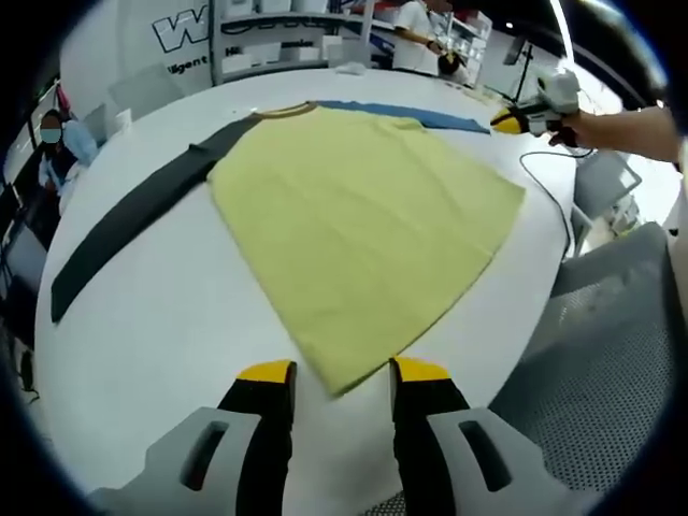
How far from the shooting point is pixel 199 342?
0.12 m

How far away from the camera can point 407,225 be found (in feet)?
0.64

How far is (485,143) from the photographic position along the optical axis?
1.271ft

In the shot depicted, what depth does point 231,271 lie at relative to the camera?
0.506 feet

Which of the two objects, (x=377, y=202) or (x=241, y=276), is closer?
(x=241, y=276)

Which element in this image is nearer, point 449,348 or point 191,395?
point 191,395

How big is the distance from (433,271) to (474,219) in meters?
0.10

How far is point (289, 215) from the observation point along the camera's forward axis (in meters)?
0.19

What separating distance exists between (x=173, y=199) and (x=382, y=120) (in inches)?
13.43

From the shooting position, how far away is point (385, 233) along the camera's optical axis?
0.19 metres

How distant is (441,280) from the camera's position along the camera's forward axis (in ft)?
0.54

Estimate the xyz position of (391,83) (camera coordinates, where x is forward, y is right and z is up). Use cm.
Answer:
(68.2, 16.7, 67.2)

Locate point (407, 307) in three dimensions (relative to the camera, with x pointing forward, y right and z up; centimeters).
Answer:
(15.0, 4.0, -3.4)

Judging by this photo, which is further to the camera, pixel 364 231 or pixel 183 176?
pixel 183 176

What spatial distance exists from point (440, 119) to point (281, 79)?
60.3cm

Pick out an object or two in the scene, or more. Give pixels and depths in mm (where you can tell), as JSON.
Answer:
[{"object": "black cable", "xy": [550, 195]}, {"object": "brown-edged collar", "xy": [285, 112], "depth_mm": 345}, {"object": "dark sleeve", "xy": [126, 220]}]

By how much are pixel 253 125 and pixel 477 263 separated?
37.0cm

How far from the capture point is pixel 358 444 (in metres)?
0.10
